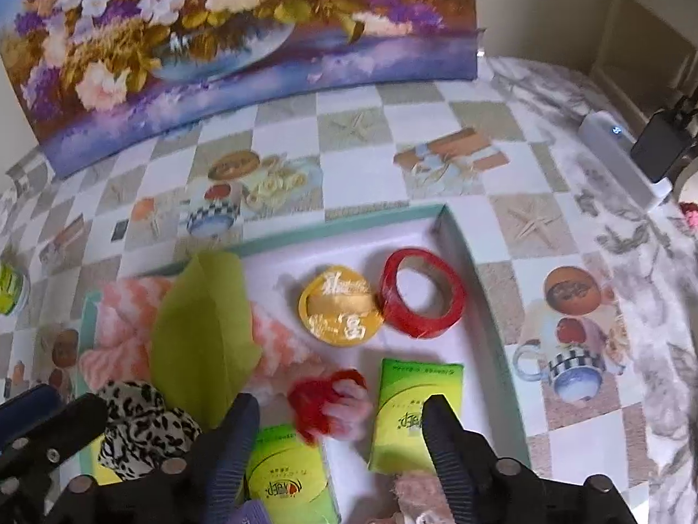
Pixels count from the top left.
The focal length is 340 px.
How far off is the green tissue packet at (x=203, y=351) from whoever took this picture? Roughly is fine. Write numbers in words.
Sixteen centimetres.
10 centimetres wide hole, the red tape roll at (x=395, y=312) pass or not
Yep.
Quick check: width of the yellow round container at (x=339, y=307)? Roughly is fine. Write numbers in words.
Five centimetres.
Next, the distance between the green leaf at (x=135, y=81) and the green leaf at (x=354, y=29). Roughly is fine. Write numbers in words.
Twenty-five centimetres.
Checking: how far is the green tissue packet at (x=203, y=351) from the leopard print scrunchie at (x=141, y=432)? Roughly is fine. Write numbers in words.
Five centimetres.
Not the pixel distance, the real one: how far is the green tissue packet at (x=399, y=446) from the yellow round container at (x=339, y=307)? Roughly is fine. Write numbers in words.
Nine centimetres.
